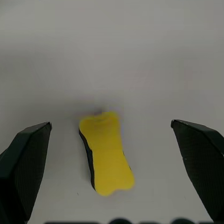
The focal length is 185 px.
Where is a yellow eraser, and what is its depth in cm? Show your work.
Position in the image: (106, 156)
Edges: (96, 115), (115, 190)
Apparent size = sqrt((115 - 96)^2 + (190 - 115)^2) = 77 px
Real size: about 6.7 cm
Depth = focal length * real size / apparent size = 185 * 6.7 / 77 = 16.1 cm
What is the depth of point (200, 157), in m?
0.077
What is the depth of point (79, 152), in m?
0.173
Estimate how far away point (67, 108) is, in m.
0.180
